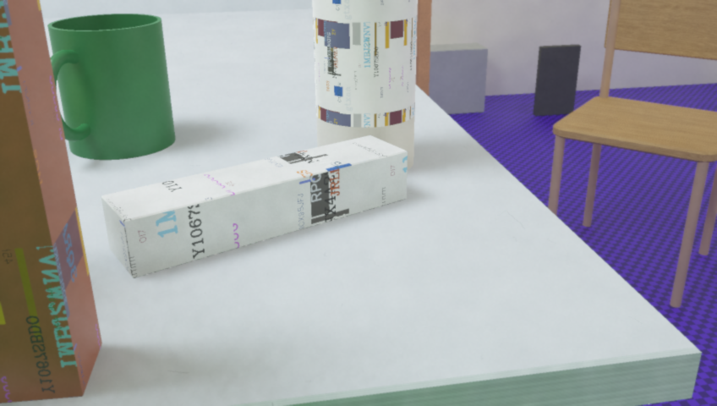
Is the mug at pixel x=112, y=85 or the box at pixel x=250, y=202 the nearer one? Of the mug at pixel x=112, y=85 and the box at pixel x=250, y=202, the lower depth value goes to the box.
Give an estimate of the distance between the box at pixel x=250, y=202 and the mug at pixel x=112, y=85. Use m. Between the box at pixel x=250, y=202 and the mug at pixel x=112, y=85, the distance is 0.202 m.
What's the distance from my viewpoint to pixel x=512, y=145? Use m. Along the camera's viewing axis, pixel x=512, y=145 is 3.268 m out.
